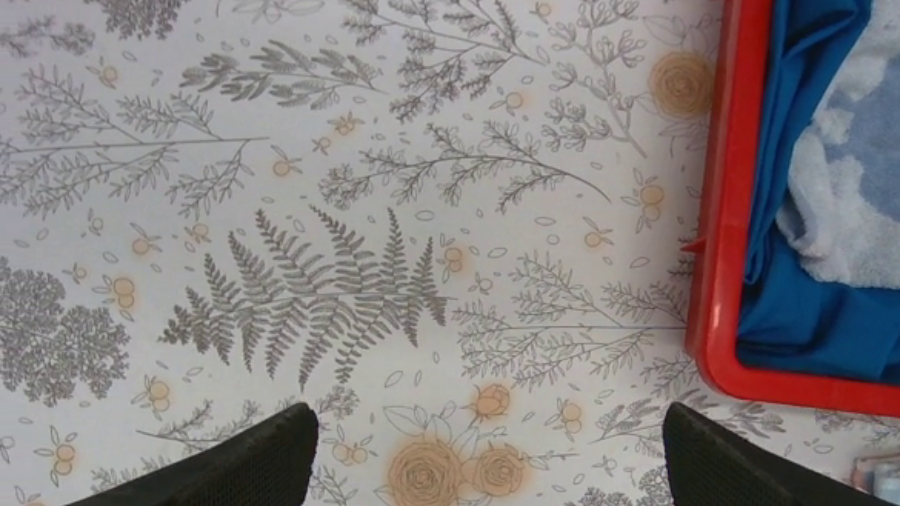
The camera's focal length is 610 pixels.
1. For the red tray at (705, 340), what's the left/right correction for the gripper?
Right 3.7 inches
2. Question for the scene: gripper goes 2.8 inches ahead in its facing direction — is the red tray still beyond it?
Yep
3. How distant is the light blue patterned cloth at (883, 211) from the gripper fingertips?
10.4 inches
